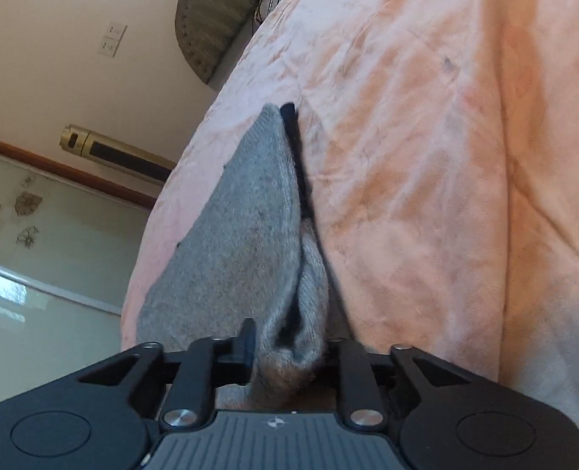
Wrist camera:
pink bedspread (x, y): (x=449, y=158)
